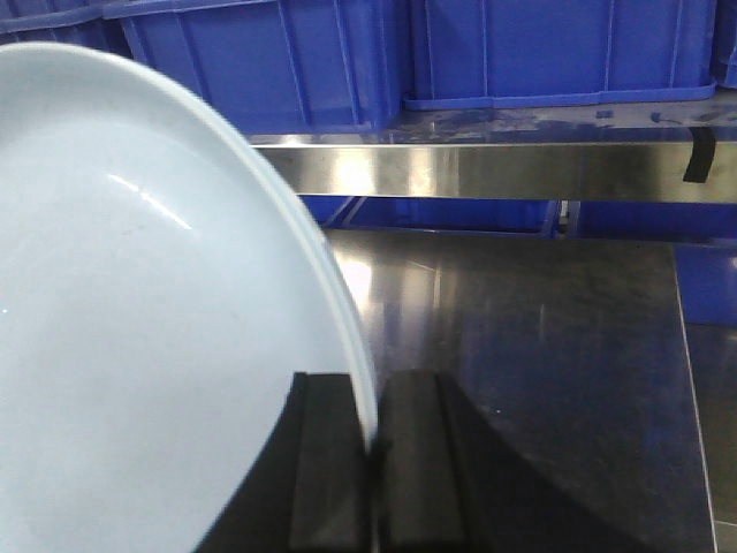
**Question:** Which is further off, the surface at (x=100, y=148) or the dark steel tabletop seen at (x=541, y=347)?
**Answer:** The dark steel tabletop seen at (x=541, y=347)

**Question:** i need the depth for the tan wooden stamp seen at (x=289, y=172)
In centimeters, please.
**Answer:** I can't see the tan wooden stamp here.

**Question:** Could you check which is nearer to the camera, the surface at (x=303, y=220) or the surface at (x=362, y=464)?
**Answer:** The surface at (x=362, y=464)

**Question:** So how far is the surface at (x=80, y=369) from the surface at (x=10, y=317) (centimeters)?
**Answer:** 2.6 centimeters

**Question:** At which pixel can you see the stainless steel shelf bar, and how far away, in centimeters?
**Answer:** (x=484, y=172), 56.3 centimeters

